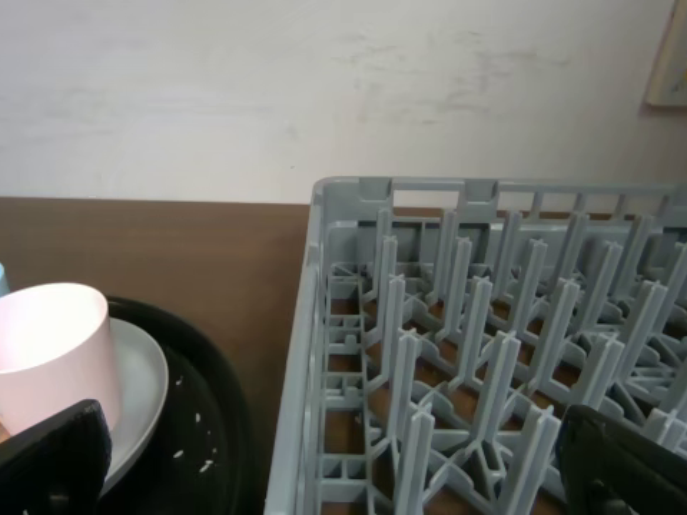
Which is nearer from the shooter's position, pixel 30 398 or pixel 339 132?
pixel 30 398

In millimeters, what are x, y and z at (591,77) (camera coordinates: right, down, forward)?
(291, -211, 552)

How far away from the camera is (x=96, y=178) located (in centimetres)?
61.8

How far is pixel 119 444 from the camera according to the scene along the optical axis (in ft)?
0.907

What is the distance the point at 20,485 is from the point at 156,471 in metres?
0.222

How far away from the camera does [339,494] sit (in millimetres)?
248

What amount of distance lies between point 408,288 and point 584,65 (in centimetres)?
35.4

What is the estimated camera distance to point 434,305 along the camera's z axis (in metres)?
0.411

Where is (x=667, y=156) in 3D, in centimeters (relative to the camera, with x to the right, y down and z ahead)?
(40.8, -12.7, 59.5)

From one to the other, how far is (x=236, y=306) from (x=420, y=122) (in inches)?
12.87

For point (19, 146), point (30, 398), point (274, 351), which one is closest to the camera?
point (30, 398)

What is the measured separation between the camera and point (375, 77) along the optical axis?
556mm

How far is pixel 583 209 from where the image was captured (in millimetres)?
423

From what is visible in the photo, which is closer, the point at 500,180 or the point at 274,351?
the point at 274,351

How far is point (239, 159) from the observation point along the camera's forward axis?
602mm

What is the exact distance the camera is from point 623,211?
0.425m

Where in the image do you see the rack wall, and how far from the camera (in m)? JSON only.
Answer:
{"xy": [345, 329], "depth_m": 0.370}

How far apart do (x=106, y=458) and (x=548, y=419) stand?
6.66 inches
